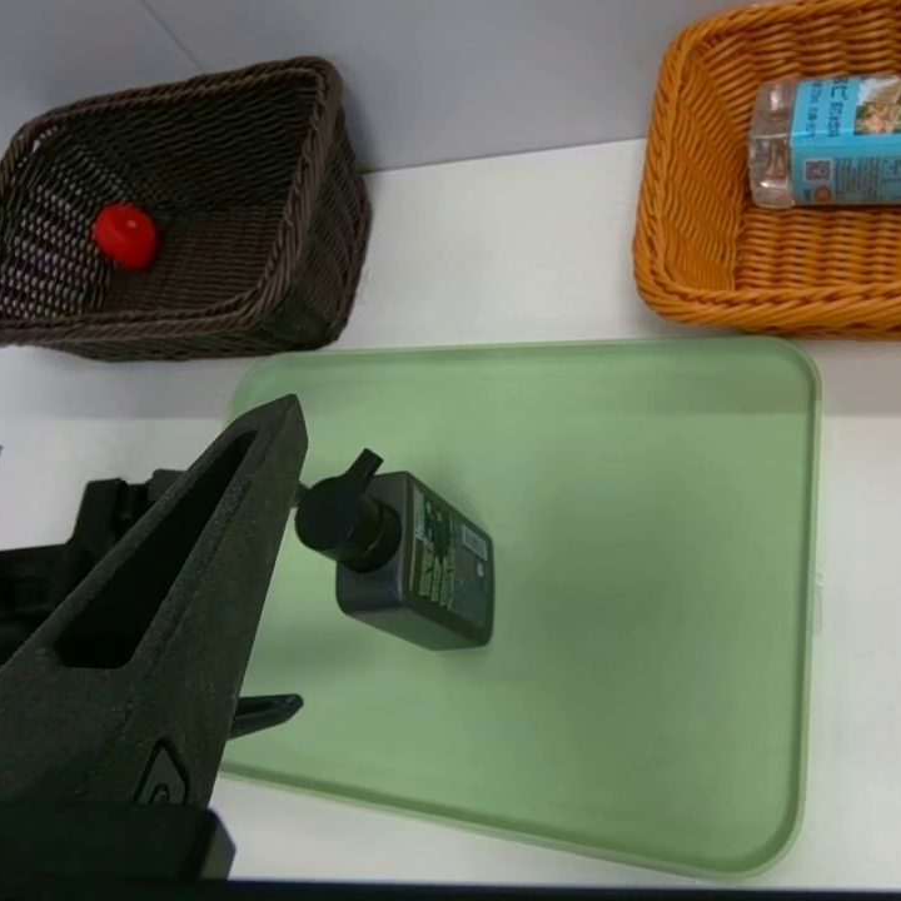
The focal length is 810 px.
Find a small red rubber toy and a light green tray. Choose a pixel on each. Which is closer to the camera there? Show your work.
Small red rubber toy: pixel (127, 233), depth ≈ 62.2 cm
Light green tray: pixel (593, 736), depth ≈ 39.8 cm
Compare the depths: 39.8 < 62.2
Closer to the camera: light green tray
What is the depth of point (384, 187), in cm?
61.4
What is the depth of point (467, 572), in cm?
41.1
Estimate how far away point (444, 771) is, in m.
0.42
